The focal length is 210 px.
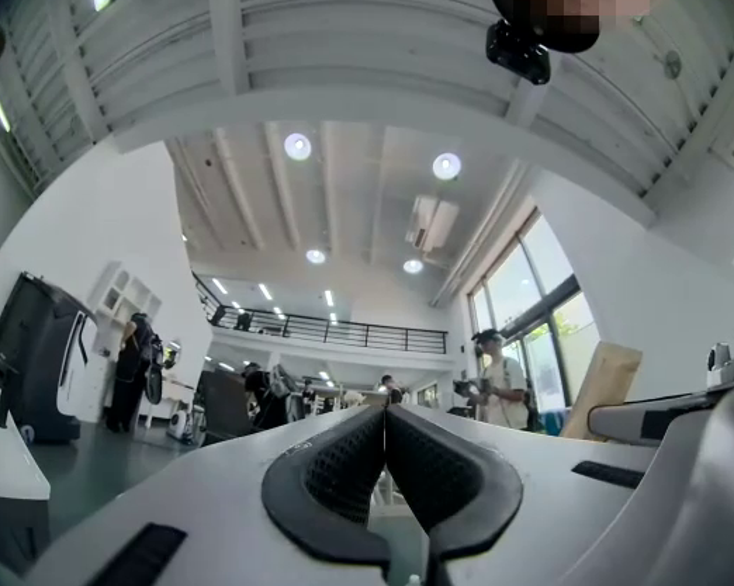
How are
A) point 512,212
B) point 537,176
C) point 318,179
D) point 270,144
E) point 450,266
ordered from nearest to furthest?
point 537,176 < point 512,212 < point 270,144 < point 318,179 < point 450,266

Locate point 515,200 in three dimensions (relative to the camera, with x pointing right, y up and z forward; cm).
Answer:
(282.7, 181.8, 338.1)

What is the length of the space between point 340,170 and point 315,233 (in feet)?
7.33

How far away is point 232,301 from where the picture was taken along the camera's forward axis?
253.51 inches

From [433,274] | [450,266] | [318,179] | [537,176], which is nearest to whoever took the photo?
[537,176]

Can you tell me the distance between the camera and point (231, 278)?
608.5cm

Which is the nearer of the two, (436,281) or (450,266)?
(450,266)

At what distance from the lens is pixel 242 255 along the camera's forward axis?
648.9 cm

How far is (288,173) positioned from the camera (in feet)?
15.63

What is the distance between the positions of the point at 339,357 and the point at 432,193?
15.408ft

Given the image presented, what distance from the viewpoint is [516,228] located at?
3681 millimetres

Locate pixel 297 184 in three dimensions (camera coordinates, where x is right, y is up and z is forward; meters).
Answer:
(-1.793, 2.772, 5.015)

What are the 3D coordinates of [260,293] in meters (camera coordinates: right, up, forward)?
(-3.367, 0.013, 6.392)

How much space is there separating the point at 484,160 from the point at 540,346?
3856mm

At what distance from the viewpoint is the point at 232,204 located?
5.34 metres

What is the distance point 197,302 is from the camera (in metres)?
3.61

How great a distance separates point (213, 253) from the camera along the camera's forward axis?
637.2 cm

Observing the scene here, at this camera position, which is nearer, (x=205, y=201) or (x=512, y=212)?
(x=512, y=212)

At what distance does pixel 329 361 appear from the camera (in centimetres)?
548.9

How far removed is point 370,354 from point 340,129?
210.77 inches

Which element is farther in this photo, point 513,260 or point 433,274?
point 433,274

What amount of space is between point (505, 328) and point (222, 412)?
460.4 cm

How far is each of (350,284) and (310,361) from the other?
258.1cm
